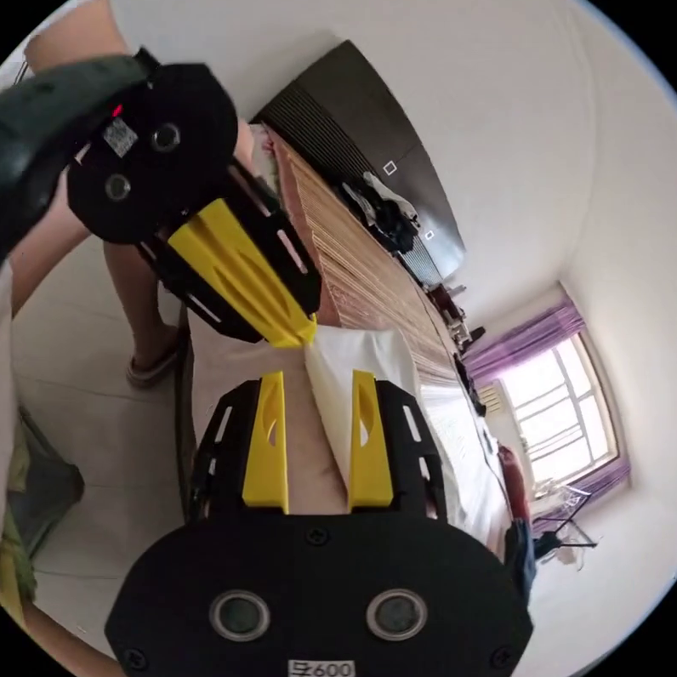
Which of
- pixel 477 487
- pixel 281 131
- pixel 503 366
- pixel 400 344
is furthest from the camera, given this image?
pixel 503 366

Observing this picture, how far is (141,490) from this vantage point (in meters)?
0.51

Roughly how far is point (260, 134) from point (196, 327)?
940mm

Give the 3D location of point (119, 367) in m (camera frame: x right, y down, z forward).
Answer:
(-0.800, 0.103, 0.647)

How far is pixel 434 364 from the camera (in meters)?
0.98

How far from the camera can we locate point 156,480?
568 mm

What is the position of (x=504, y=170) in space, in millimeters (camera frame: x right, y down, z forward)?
(1633, -1615, 1663)

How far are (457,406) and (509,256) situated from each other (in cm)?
305.9

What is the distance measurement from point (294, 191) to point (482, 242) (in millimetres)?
2865

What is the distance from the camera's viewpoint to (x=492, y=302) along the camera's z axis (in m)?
3.95

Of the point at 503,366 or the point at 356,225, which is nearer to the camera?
the point at 356,225

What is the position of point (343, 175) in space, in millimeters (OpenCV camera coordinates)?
(47, -1090, 1402)

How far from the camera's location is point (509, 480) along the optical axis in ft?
4.47

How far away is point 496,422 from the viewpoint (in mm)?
4261

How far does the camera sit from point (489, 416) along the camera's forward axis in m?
4.33

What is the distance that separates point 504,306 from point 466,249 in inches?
97.38

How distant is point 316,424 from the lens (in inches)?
10.03

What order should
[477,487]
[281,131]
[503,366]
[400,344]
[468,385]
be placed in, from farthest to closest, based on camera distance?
[503,366]
[468,385]
[281,131]
[477,487]
[400,344]

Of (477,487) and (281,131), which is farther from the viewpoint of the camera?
(281,131)

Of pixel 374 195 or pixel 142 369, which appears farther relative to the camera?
pixel 374 195

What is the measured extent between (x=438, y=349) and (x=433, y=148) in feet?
5.16

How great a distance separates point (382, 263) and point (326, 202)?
399mm

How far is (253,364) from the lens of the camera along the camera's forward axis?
0.991ft
